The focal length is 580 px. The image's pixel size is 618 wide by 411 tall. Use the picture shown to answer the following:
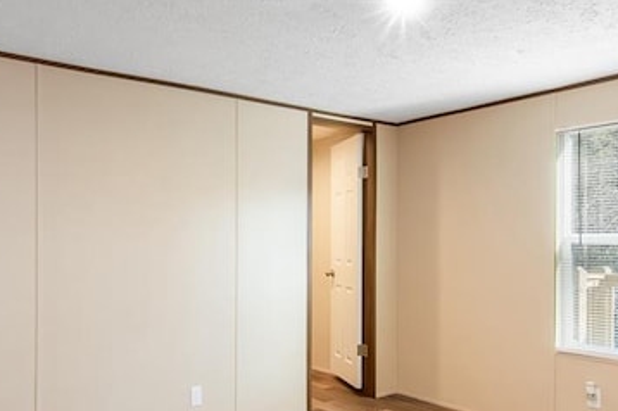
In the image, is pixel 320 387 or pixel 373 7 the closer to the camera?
pixel 373 7

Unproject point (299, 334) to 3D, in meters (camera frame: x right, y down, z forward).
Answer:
(-0.08, 0.97, 4.29)

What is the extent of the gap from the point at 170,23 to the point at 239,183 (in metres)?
1.47

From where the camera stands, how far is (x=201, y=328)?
3.68 metres

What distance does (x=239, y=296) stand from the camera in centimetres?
391

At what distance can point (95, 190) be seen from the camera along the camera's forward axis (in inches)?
128

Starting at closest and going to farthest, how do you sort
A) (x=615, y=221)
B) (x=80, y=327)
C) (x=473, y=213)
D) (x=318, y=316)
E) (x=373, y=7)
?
(x=373, y=7) < (x=80, y=327) < (x=615, y=221) < (x=473, y=213) < (x=318, y=316)

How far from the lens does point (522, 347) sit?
4131mm

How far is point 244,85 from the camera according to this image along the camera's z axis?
3739 millimetres

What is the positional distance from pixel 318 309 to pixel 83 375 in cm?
284

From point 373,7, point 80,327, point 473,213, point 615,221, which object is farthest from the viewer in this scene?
point 473,213

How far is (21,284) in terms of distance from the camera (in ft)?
9.58

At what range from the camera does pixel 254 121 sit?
408 centimetres

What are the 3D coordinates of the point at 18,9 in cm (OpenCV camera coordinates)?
(-125, -83, 244)

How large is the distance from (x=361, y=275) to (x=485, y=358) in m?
1.17

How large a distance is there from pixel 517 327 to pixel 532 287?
1.01 feet

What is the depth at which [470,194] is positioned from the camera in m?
4.52

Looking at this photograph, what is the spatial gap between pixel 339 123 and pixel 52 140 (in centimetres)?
236

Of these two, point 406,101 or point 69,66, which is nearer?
point 69,66

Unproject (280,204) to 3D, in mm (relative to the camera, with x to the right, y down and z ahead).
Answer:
(-218, 2, 4218)

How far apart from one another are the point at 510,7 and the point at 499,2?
0.28ft

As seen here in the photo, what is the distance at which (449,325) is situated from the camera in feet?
15.1

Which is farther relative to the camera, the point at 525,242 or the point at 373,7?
the point at 525,242
